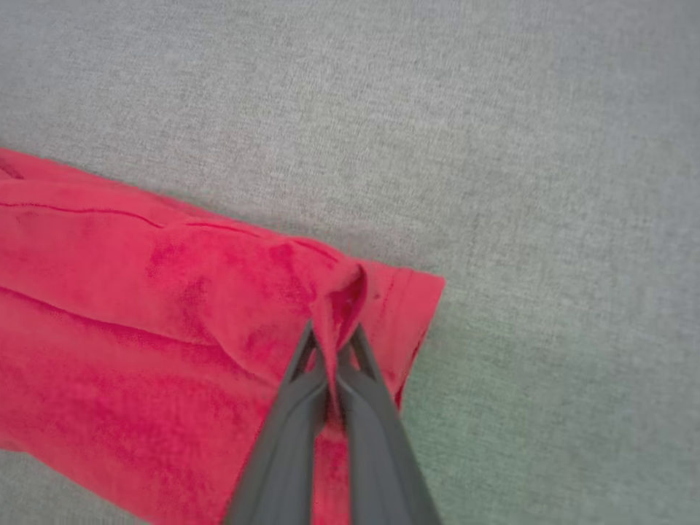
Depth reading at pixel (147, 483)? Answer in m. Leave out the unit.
0.130
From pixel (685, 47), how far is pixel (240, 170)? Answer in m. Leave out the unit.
0.236
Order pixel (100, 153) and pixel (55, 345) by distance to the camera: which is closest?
pixel (55, 345)
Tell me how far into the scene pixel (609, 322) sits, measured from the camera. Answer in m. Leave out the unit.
0.147
